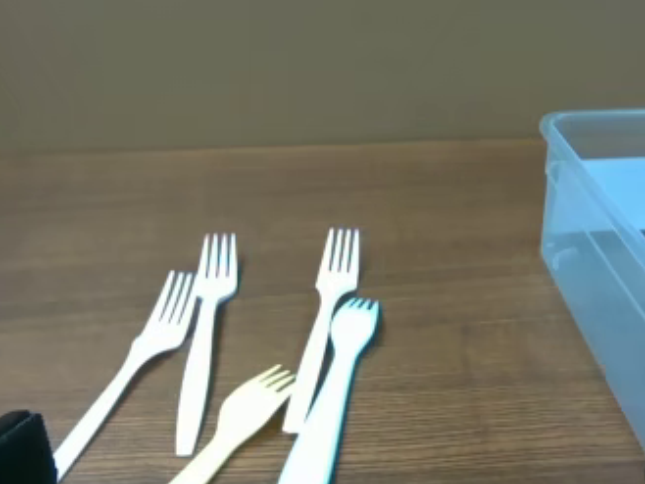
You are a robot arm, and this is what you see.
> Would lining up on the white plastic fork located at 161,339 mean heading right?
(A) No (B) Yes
(A) No
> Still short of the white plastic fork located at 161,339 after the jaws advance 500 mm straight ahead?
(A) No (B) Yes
(A) No
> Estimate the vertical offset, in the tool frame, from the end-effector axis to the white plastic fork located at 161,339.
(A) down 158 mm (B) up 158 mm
(A) down 158 mm
